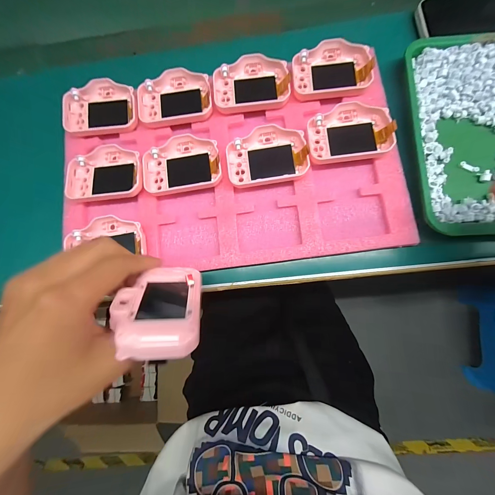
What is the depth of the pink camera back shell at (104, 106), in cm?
27.9
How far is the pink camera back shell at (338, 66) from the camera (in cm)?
26.3
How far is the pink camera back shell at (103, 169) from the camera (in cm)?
26.6
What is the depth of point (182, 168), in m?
0.26
